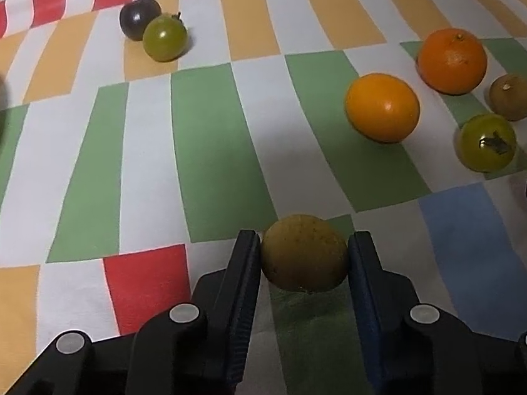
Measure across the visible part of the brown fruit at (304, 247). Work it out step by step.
Real size ≈ 2.4 cm
Endpoints: (304, 214), (304, 292)
Size in the image = 292 − 214 = 78 px
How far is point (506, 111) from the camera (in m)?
0.198
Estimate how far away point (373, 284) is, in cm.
8.7
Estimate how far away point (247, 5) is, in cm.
27.4
